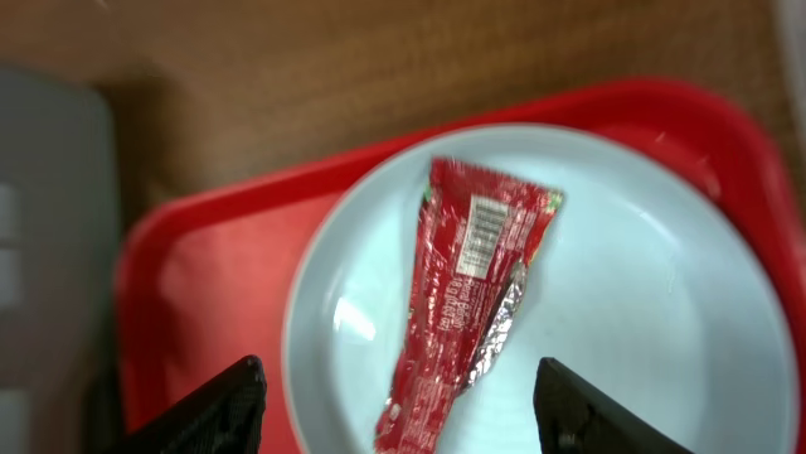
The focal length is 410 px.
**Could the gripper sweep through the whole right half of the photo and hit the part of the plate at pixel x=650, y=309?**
yes

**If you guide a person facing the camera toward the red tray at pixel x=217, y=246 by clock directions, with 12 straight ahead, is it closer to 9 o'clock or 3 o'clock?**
3 o'clock

